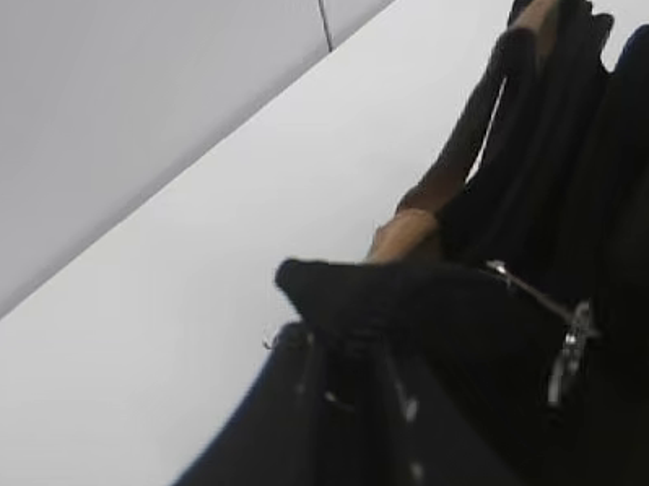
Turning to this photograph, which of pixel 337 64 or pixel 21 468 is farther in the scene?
pixel 337 64

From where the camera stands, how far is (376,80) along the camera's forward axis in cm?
58.8

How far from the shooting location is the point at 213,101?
578 mm

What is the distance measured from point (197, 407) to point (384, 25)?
1.149 ft

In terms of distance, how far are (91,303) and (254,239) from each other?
0.10 m

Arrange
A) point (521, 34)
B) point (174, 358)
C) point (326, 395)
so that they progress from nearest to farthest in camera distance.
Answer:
point (326, 395), point (521, 34), point (174, 358)

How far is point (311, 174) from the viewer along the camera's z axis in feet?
1.76

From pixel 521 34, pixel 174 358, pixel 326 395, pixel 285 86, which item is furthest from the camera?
pixel 285 86

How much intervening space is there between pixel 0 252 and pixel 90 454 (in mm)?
154

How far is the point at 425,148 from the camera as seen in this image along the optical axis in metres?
0.53

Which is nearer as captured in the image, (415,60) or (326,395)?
(326,395)

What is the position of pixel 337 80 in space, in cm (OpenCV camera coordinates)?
(1.0, -12.3, 59.7)

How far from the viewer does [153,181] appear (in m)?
0.57

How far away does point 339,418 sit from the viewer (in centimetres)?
10.3

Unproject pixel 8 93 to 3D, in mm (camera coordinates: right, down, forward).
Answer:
(-182, -86, 458)

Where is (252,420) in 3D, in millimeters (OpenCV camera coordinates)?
(-8, 20, 91)

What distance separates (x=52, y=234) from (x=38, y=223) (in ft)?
0.05

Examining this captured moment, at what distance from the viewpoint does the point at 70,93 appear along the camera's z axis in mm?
488

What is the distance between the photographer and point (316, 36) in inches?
24.77

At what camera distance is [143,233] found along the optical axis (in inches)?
20.73

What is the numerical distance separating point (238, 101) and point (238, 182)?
0.276 feet

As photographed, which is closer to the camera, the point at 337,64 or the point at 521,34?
the point at 521,34

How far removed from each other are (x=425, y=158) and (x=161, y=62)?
18.8cm
